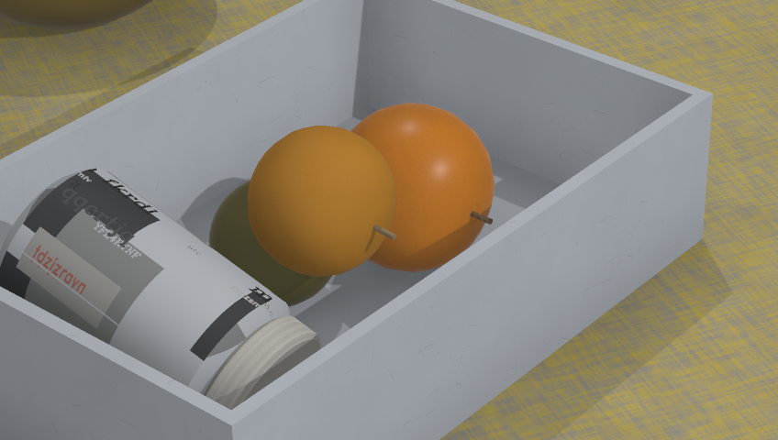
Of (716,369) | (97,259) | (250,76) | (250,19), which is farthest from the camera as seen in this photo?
(250,19)

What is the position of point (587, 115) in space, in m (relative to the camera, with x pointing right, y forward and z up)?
(0.090, 0.974, 0.047)

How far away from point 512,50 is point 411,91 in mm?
75

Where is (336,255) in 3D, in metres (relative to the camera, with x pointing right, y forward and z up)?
(-0.021, 0.844, -0.014)

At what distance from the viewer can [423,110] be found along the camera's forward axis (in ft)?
3.01

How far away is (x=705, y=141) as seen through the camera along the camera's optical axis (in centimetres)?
93.7

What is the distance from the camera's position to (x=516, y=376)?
0.88 m

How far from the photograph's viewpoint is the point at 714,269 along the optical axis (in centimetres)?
94.7

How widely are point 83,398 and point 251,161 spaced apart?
242mm

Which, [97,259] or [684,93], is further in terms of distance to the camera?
[684,93]

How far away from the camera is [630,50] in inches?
44.13

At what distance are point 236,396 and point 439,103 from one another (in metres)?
0.28

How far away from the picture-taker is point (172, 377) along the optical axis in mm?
797

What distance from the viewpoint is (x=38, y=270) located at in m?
0.82

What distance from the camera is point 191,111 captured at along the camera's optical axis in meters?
0.97

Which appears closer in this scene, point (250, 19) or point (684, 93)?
point (684, 93)

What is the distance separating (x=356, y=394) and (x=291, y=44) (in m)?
0.26

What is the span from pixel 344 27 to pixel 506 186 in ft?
0.37

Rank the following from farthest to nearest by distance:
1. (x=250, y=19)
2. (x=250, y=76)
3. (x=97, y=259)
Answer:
1. (x=250, y=19)
2. (x=250, y=76)
3. (x=97, y=259)

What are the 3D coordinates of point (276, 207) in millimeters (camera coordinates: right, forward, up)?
(-44, 838, 5)

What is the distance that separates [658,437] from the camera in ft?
2.78

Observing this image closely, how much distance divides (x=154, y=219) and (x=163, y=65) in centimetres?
30.0

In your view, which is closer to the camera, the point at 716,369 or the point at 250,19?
the point at 716,369
